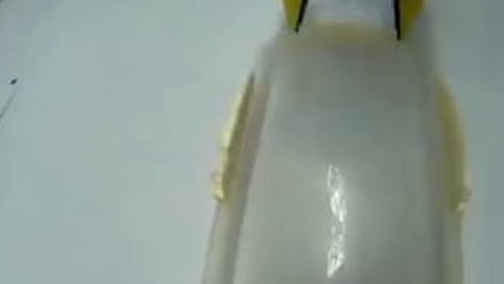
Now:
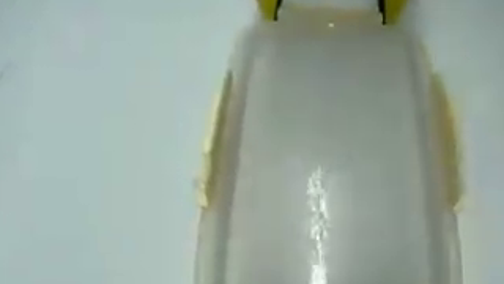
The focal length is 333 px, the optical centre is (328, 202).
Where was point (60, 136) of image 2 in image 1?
[80, 135]
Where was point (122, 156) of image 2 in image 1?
[141, 156]
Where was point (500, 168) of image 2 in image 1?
out of view
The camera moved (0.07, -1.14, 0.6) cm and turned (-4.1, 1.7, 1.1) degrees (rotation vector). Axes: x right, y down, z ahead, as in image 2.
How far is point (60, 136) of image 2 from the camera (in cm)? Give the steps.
Same point in image 1: (80, 135)
Lens distortion: too large to triangulate
Estimated depth ≈ 16.4 cm
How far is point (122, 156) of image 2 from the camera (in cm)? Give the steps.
Same point in image 1: (141, 156)
Lens distortion: too large to triangulate
Estimated depth ≈ 15.8 cm
